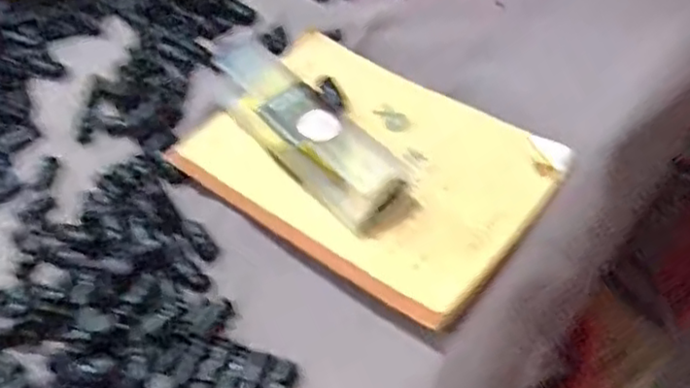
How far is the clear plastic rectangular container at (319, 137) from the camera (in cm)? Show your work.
Edges: (213, 45), (387, 204)
Physical size ≈ 14.7 cm
Size in the image = √((387 − 213)² + (204 − 45)²) = 236 px
Focal length ≈ 680 px
Depth = focal length × physical size / size in the image = 680 × 14.7 / 236 = 42.4 cm
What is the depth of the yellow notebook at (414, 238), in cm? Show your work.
Edges: (213, 115), (486, 282)
Physical size ≈ 19.9 cm
Size in the image = √((486 − 213)² + (282 − 115)²) = 320 px
Depth = focal length × physical size / size in the image = 680 × 19.9 / 320 = 42.3 cm
